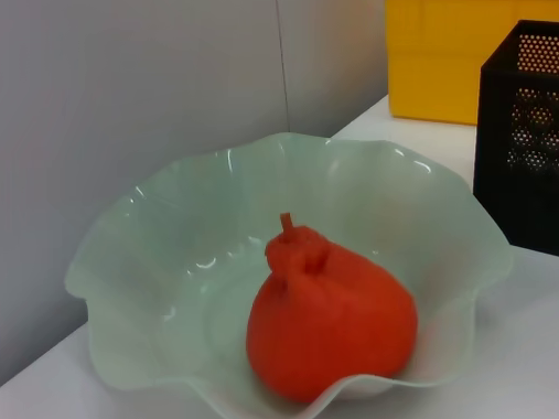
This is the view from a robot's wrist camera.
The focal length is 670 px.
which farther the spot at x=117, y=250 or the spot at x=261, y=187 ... the spot at x=261, y=187
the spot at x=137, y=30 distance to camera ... 39.8 centimeters
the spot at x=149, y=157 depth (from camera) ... 43.4 centimeters
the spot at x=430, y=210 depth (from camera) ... 37.1 centimeters
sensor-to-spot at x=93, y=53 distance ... 37.7 centimeters
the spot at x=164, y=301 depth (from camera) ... 37.4 centimeters
